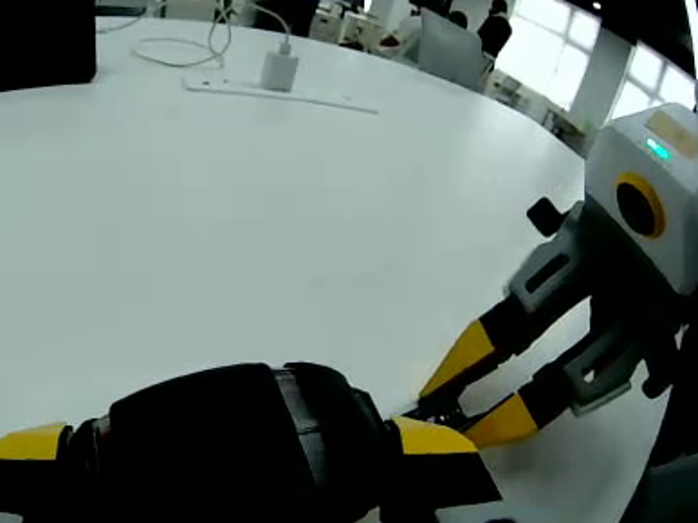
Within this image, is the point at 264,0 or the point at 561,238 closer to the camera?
the point at 561,238

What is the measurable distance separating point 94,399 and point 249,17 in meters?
3.244

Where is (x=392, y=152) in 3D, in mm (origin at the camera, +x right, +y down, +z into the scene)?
(56, -130, 453)

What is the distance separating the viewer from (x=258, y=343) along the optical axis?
18.3cm

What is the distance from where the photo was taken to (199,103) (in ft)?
1.233

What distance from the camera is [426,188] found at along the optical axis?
0.407 m

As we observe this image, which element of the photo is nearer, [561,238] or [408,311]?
[561,238]

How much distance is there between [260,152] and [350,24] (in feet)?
11.728

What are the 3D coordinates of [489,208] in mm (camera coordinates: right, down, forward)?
(173, -60, 440)

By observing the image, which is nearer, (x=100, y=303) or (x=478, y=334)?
(x=100, y=303)

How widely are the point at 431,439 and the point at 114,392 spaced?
124 mm

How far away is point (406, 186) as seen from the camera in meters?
0.388

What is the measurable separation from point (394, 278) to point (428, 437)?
168 millimetres

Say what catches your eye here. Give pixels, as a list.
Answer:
- black tape-measure case [233,489]

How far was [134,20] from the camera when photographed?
0.663 meters

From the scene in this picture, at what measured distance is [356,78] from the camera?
73.4 centimetres

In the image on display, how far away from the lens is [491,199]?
18.28 inches

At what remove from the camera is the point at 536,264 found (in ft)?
0.613
